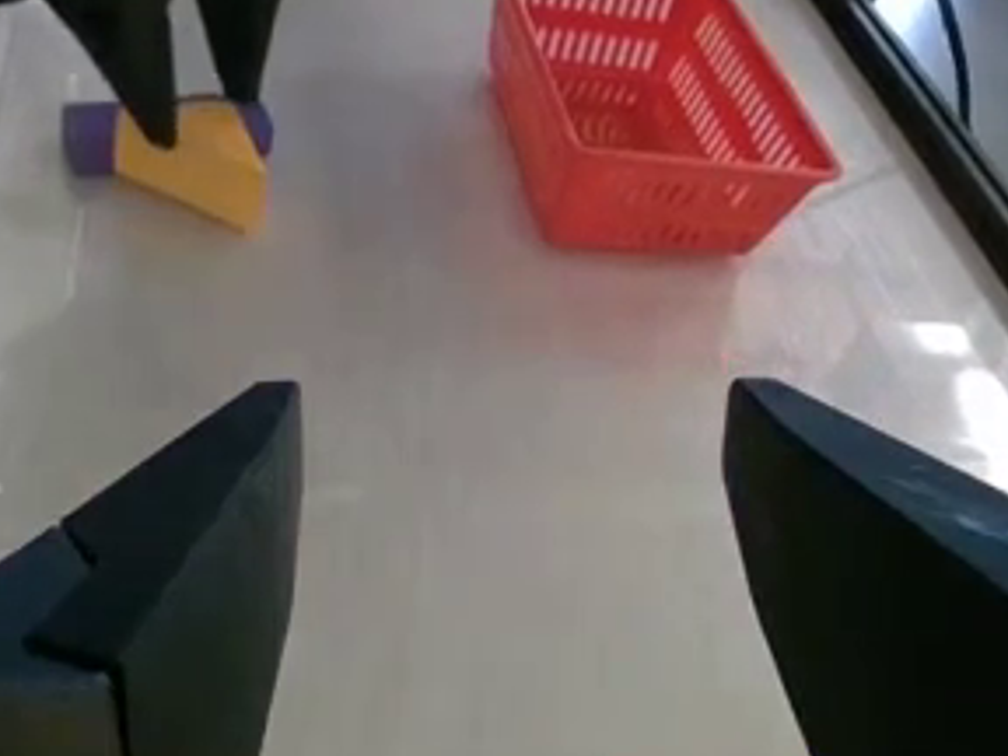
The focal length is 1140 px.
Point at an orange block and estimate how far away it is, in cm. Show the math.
Position in the image: (211, 173)
Opposite edges: (176, 202), (221, 103)
Size in pixels = sqrt((221 - 176)^2 + (202 - 103)^2) = 109 px
Real size: about 3.9 cm
Depth = focal length * real size / size in pixels = 1140 * 3.9 / 109 = 40.8 cm
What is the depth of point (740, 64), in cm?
49.6
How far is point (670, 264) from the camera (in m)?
0.451
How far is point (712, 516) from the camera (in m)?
0.361
